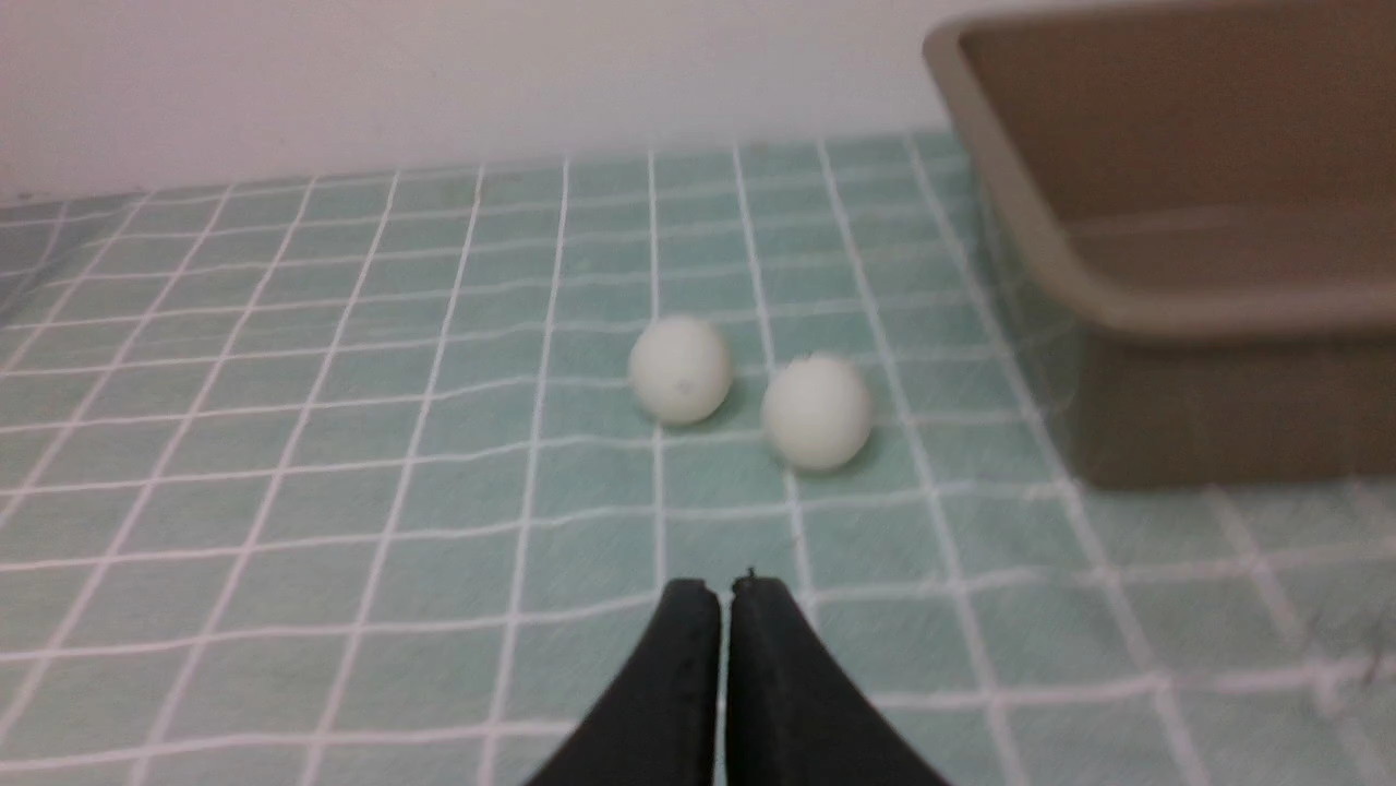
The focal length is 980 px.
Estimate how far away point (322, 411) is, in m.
0.401
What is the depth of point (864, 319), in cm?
43.2
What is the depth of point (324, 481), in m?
0.368
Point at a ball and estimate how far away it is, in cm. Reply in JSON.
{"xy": [681, 361], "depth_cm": 36.3}
